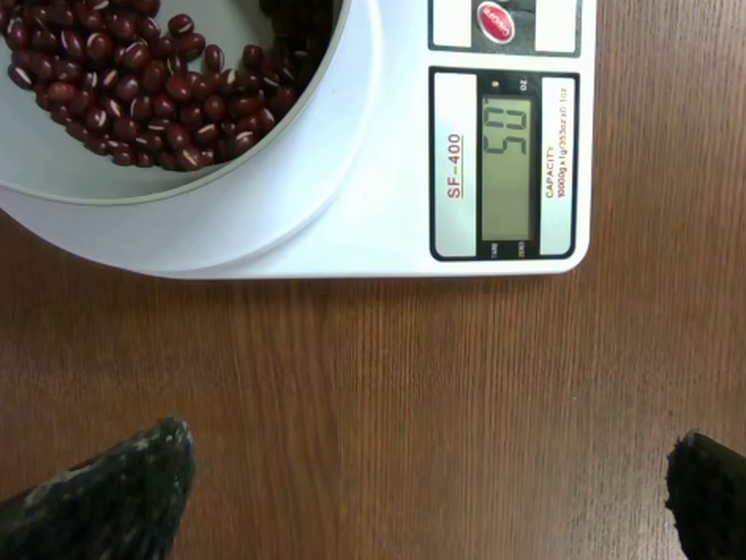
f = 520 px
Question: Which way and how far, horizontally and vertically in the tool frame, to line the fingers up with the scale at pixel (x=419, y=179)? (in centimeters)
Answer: The sideways and vertical offset from the gripper's axis to the scale at pixel (x=419, y=179) is 0.7cm left and 2.3cm up.

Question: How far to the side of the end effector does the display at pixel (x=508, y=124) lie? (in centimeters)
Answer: The lateral offset of the display at pixel (x=508, y=124) from the gripper fingertips is 2.5cm right.

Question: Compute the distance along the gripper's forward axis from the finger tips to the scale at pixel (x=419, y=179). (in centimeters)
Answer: Only counting the approach direction, the scale at pixel (x=419, y=179) is forward of the fingertip plane by 10.9cm.

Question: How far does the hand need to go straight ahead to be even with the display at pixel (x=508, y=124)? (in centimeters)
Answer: Depth-wise, along the approach, the display at pixel (x=508, y=124) lies in front of the fingers by 12.2cm.

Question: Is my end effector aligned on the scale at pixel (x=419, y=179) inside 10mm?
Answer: no

